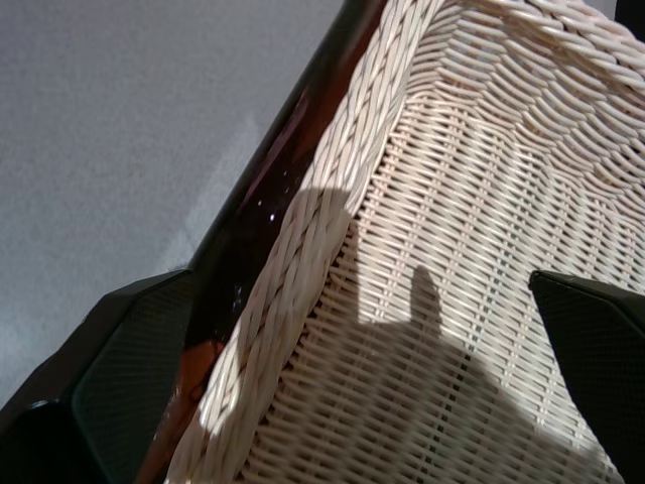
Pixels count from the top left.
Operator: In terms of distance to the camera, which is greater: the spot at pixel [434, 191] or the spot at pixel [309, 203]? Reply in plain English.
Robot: The spot at pixel [434, 191] is deeper.
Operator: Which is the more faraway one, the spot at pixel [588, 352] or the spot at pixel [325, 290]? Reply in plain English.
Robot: Looks like the spot at pixel [325, 290].
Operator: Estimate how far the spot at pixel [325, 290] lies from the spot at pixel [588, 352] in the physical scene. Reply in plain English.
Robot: Looks like 0.117 m.
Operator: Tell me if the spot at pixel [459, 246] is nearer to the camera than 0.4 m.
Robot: Yes
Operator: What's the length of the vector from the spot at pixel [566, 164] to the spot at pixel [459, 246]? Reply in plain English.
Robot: Estimated: 0.074 m.
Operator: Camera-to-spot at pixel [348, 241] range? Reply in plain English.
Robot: Roughly 0.191 m.
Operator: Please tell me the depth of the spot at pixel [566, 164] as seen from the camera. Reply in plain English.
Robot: The camera is 0.206 m from the spot at pixel [566, 164].
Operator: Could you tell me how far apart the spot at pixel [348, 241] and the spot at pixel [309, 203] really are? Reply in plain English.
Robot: Close to 0.063 m.
